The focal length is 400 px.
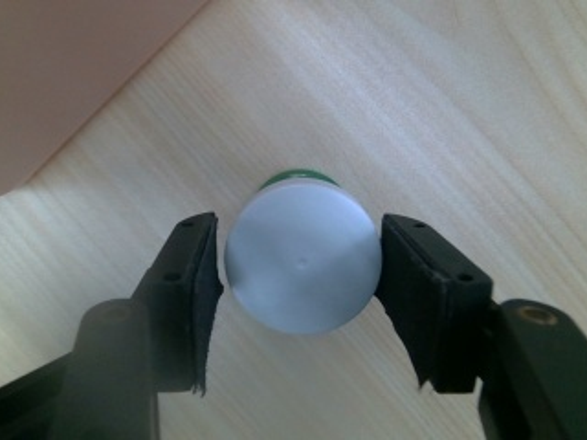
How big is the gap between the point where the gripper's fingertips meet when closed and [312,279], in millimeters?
25

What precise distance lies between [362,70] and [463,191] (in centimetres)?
5.7

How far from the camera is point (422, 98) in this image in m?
0.144

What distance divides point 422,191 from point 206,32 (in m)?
0.098

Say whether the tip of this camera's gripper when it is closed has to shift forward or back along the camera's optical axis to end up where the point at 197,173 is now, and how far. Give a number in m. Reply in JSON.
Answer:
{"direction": "forward", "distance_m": 0.037}

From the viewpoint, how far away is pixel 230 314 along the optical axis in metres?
0.162

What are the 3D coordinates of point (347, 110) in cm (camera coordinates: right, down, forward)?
(1.9, -3.9, 14.5)

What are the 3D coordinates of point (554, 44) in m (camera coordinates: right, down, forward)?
(0.088, -0.059, 0.140)

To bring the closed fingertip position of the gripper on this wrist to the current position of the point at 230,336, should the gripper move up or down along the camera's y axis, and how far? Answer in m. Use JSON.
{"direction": "down", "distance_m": 0.040}

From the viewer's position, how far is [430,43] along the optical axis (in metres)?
0.141

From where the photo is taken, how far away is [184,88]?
0.144 meters

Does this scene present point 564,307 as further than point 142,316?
Yes

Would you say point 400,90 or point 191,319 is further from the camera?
point 400,90

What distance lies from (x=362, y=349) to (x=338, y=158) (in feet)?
0.255

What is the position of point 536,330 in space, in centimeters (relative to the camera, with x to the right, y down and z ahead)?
(3.8, 1.7, 6.5)

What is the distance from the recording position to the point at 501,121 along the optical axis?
146 mm

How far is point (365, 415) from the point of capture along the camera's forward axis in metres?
0.170

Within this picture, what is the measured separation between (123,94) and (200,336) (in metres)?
0.108

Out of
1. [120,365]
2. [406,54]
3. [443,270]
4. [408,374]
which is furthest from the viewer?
[408,374]

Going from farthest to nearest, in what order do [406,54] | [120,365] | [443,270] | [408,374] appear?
[408,374] → [406,54] → [443,270] → [120,365]

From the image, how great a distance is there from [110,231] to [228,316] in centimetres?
5.9

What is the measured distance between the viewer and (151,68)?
0.142 meters

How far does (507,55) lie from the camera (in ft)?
0.463

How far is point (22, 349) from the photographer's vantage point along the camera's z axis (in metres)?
0.166

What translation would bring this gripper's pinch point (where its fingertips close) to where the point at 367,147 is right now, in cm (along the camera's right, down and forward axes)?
(2.7, -3.5, 3.5)

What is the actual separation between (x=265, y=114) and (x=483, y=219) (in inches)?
3.53

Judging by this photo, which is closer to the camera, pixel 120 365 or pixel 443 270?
pixel 120 365
